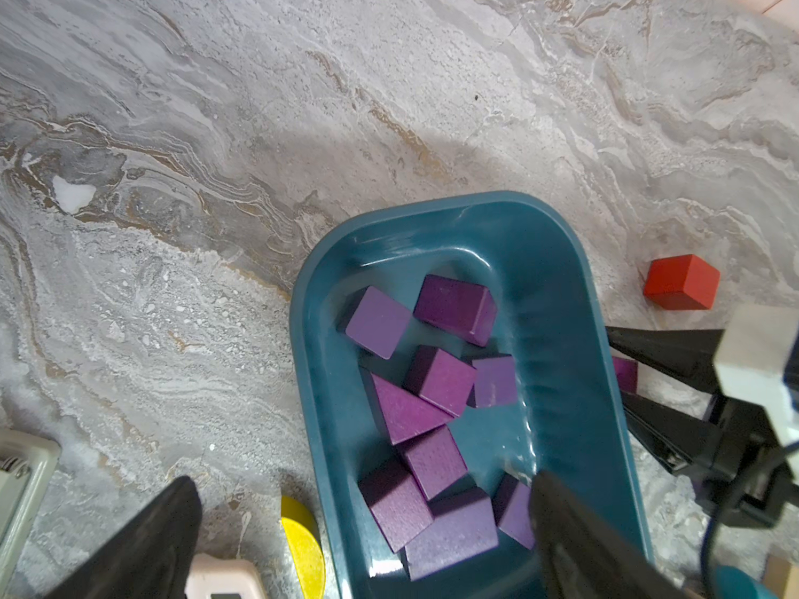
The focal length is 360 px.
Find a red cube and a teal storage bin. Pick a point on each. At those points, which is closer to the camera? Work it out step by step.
Red cube: at (682, 290), depth ≈ 25.6 cm
Teal storage bin: at (304, 347), depth ≈ 16.0 cm
Compare the depths: 16.0 < 25.6
Closer: teal storage bin
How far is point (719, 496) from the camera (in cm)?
19.3
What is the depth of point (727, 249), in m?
0.308
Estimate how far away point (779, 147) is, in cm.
33.3
